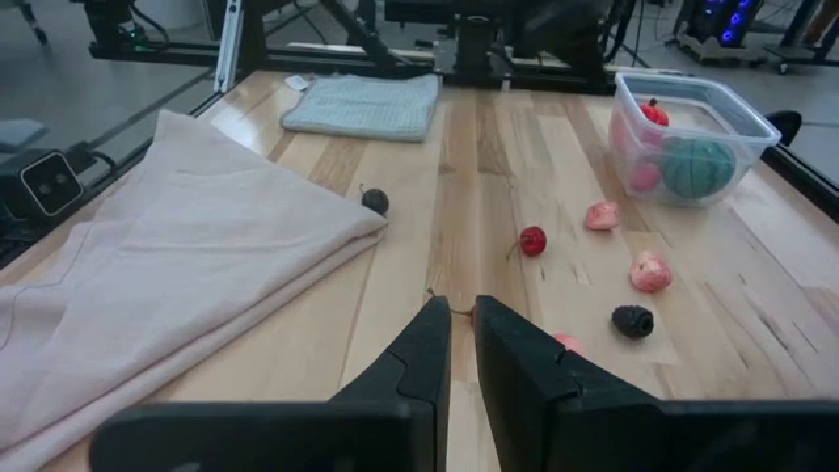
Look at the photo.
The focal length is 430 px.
**What's the horizontal offset of the dark berry at <633, 320> from the tool tip in this view?
A: left by 13.2 centimetres
B: right by 13.2 centimetres**
B

**In the approach direction, what's the distance between the fingertips and the beige cloth at <216, 235>?
A: 12.9 centimetres
B: 23.1 centimetres**
B

**Checking: how far is the dark berry at <633, 320> from my camera right now?
A: 28.4 centimetres
B: 47.0 centimetres
C: 77.8 centimetres**
A

**Operator check: the beige cloth at <216, 235> left or right of TCP?
A: left
B: right**
A

